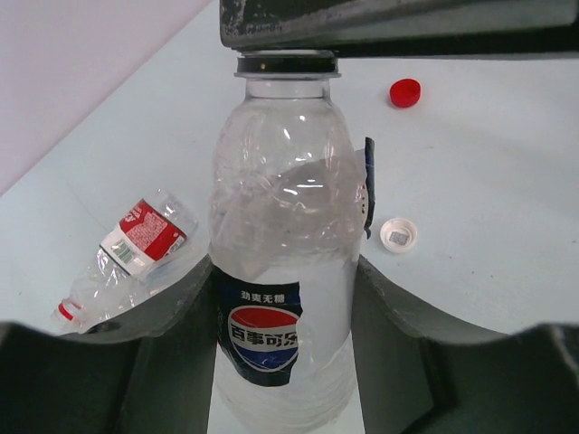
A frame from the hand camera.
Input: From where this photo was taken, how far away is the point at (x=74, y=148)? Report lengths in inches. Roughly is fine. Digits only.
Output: 21
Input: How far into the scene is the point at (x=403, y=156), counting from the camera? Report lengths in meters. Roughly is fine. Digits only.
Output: 0.35
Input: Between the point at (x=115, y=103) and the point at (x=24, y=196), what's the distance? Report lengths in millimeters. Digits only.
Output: 195
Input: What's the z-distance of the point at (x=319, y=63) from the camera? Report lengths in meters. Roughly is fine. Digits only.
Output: 0.10
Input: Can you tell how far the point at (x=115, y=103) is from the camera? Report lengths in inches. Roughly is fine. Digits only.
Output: 22
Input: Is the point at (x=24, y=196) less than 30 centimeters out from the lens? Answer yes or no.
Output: no
